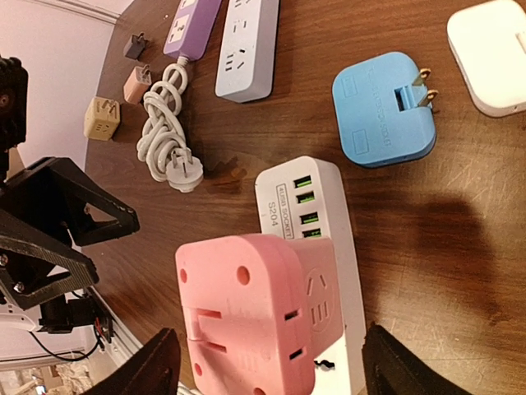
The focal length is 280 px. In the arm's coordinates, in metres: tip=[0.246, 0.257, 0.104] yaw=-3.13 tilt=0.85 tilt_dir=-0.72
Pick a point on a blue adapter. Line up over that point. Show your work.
Blue adapter: at (385, 111)
Going straight down, the gripper lands at: (271, 345)
Error right in the image ≈ 0.025 m
Error up in the image ≈ 0.106 m
Image right, in the arm's axes = (cos(yaw), sin(yaw)) = (cos(-3.13), sin(-3.13)) = (-1.000, -0.012)
Image up, in the arm's axes = (-sin(yaw), cos(yaw)) = (0.012, -1.000)
Move = error right * image right + error up * image up = 0.025 * (-1.000, -0.012) + 0.106 * (0.012, -1.000) = (-0.024, -0.106) m
Target = tip + move = (0.246, 0.257) + (-0.024, -0.106) = (0.222, 0.151) m
Length of the move = sqrt((-0.024)^2 + (-0.106)^2) = 0.109 m
Lined up before moving (within 0.02 m)? 0.109 >= 0.02, so no
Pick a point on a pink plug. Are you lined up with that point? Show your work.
Pink plug: at (246, 321)
Going straight down, the gripper lands at: (271, 345)
Error right in the image ≈ 0.003 m
Error up in the image ≈ 0.014 m
Image right, in the arm's axes = (cos(yaw), sin(yaw)) = (cos(-3.13), sin(-3.13)) = (-1.000, -0.012)
Image up, in the arm's axes = (-sin(yaw), cos(yaw)) = (0.012, -1.000)
Move = error right * image right + error up * image up = 0.003 * (-1.000, -0.012) + 0.014 * (0.012, -1.000) = (-0.003, -0.014) m
Target = tip + move = (0.246, 0.257) + (-0.003, -0.014) = (0.243, 0.243) m
Length of the move = sqrt((-0.003)^2 + (-0.014)^2) = 0.014 m
Lined up (within 0.02 m)? 0.014 < 0.02, so yes
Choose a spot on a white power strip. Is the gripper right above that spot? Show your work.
White power strip: at (329, 206)
Going straight down, the gripper lands at: (271, 345)
Error right in the image ≈ -0.011 m, after correcting for the viewing angle (in raw pixels, the point is right of the landing spot)
Error up in the image ≈ 0.055 m
Image right, in the arm's axes = (cos(yaw), sin(yaw)) = (cos(-3.13), sin(-3.13)) = (-1.000, -0.012)
Image up, in the arm's axes = (-sin(yaw), cos(yaw)) = (0.012, -1.000)
Move = error right * image right + error up * image up = -0.011 * (-1.000, -0.012) + 0.055 * (0.012, -1.000) = (0.012, -0.055) m
Target = tip + move = (0.246, 0.257) + (0.012, -0.055) = (0.258, 0.202) m
Length of the move = sqrt(0.012^2 + (-0.055)^2) = 0.056 m
Lined up (within 0.02 m)? 0.056 >= 0.02, so no
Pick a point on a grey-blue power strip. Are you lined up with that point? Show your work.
Grey-blue power strip: at (246, 41)
Going straight down, the gripper lands at: (271, 345)
Error right in the image ≈ -0.070 m
Error up in the image ≈ 0.192 m
Image right, in the arm's axes = (cos(yaw), sin(yaw)) = (cos(-3.13), sin(-3.13)) = (-1.000, -0.012)
Image up, in the arm's axes = (-sin(yaw), cos(yaw)) = (0.012, -1.000)
Move = error right * image right + error up * image up = -0.070 * (-1.000, -0.012) + 0.192 * (0.012, -1.000) = (0.072, -0.191) m
Target = tip + move = (0.246, 0.257) + (0.072, -0.191) = (0.318, 0.066) m
Length of the move = sqrt(0.072^2 + (-0.191)^2) = 0.204 m
Lined up (within 0.02 m)? 0.204 >= 0.02, so no
